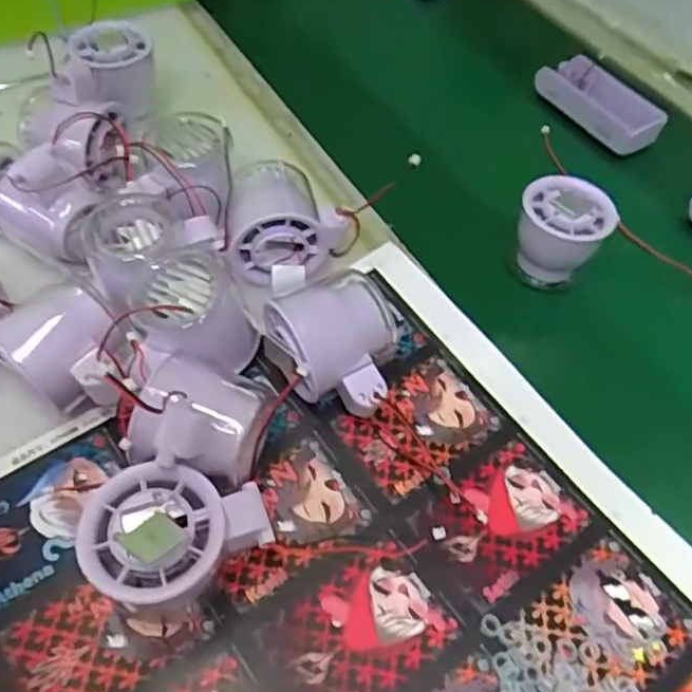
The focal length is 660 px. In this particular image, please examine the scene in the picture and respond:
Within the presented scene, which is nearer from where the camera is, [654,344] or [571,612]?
[571,612]

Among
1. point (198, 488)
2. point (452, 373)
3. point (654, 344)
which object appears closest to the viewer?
point (198, 488)

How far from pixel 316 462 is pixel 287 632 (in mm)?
86

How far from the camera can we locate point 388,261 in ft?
1.411

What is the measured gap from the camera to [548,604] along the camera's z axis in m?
0.318

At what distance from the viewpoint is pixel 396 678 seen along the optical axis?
0.296 m

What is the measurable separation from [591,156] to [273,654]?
47.5 centimetres

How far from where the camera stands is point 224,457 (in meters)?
0.305

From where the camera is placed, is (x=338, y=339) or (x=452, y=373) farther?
(x=452, y=373)

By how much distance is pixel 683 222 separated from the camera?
523 mm

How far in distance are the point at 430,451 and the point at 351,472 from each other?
4.6 cm

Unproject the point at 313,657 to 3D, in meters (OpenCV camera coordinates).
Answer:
(-0.015, 0.141, 0.299)

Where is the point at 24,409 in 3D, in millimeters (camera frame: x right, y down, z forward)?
(-178, 35, 364)

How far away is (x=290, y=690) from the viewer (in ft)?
0.954

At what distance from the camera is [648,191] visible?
54.7 cm

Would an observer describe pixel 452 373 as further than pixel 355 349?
Yes

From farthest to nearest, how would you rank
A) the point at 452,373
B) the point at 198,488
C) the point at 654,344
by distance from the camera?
the point at 654,344
the point at 452,373
the point at 198,488

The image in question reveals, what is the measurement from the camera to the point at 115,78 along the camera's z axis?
0.480m

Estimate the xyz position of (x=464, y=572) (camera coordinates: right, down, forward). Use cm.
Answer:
(5.8, 11.2, 32.6)

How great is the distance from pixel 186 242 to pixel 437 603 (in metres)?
0.236

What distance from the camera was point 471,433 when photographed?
0.368 metres

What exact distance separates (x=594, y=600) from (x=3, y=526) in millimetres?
291

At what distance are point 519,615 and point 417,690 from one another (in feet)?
0.197
